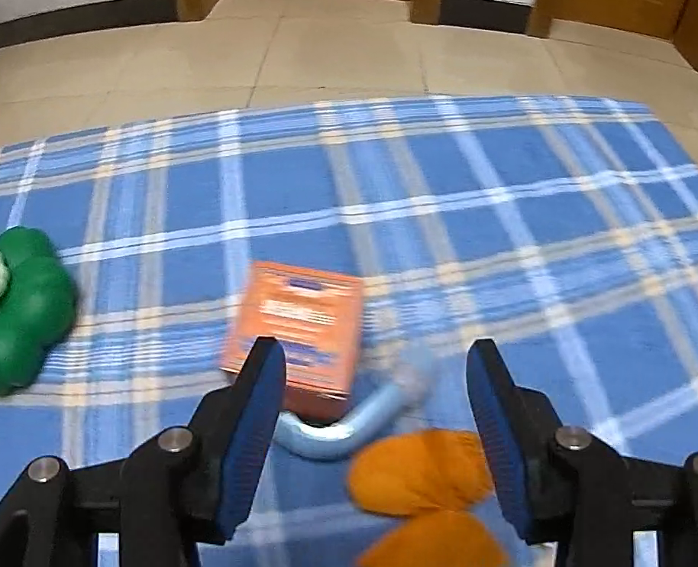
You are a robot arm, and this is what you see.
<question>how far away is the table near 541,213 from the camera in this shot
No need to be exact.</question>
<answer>About 10 inches.</answer>
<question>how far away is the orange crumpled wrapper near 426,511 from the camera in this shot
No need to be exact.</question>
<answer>About 6 inches.</answer>
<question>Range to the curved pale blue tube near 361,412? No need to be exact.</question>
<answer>About 7 inches.</answer>
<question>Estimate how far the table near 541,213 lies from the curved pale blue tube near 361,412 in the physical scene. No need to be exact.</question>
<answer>About 6 inches.</answer>
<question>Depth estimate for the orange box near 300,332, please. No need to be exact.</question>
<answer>About 6 inches.</answer>
